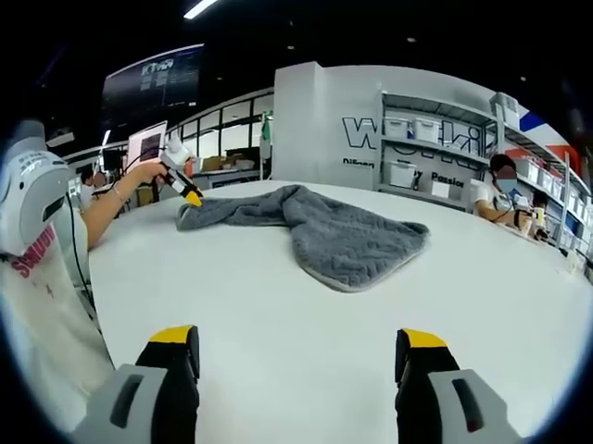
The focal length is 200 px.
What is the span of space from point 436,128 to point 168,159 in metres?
2.187

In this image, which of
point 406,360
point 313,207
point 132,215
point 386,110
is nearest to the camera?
point 406,360

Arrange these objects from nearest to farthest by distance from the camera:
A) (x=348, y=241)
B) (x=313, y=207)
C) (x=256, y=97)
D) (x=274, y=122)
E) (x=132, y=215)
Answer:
(x=348, y=241) → (x=313, y=207) → (x=132, y=215) → (x=274, y=122) → (x=256, y=97)

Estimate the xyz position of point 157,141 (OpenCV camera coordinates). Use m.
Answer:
(-0.633, -0.436, 0.640)

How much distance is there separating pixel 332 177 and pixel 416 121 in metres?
1.393

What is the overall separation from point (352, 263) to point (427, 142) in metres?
2.080

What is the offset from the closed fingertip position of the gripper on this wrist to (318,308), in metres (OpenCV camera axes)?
(0.010, 0.018, 0.065)

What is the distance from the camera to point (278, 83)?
2457 mm

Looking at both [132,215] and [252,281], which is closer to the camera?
[252,281]

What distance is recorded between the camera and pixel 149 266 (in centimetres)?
24.5

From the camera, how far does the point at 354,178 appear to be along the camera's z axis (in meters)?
2.469

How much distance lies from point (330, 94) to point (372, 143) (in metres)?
0.966

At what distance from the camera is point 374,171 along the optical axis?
91.32 inches

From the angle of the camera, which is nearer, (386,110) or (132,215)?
(132,215)

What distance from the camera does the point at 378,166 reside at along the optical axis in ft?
6.867

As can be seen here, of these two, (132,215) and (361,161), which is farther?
(361,161)

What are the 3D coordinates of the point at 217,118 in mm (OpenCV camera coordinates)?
(-1991, -2960, 3910)

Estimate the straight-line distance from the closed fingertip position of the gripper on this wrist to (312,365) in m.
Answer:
0.044

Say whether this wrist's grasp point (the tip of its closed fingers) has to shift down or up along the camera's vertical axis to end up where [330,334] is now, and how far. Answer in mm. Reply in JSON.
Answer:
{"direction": "down", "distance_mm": 32}

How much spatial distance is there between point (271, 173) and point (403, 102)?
2.253 metres

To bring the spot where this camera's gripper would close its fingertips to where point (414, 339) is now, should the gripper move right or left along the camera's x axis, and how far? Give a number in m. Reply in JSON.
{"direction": "right", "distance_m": 0.050}

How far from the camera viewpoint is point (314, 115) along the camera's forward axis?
2433 mm

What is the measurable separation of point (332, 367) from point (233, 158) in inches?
132.11

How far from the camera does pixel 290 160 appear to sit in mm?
2785

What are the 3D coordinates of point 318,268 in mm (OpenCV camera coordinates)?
(28, 41, 257)

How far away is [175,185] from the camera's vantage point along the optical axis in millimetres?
399

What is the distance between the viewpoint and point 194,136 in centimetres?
445.3
